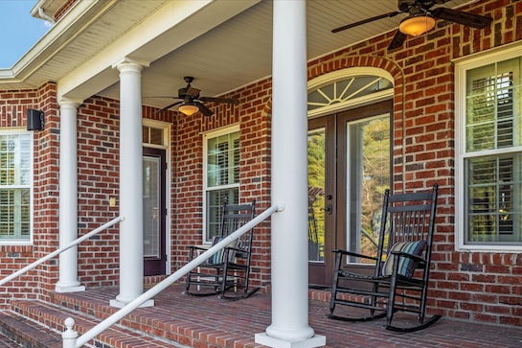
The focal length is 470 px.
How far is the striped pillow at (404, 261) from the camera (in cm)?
327.5
